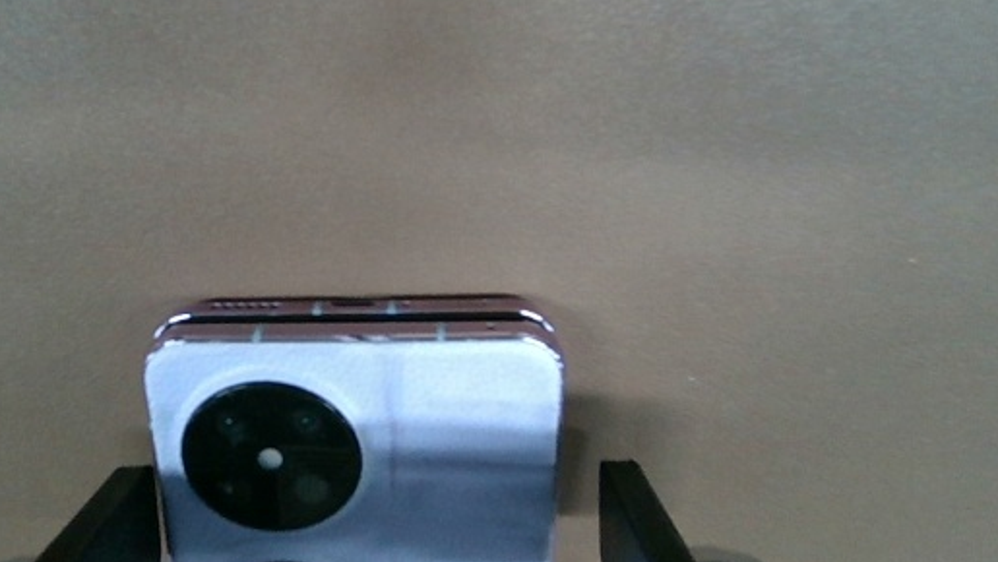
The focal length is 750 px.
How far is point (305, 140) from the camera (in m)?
0.129
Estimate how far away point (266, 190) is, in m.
0.131
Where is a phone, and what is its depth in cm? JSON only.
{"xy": [351, 493], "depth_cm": 13.0}
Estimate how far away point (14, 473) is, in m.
0.151
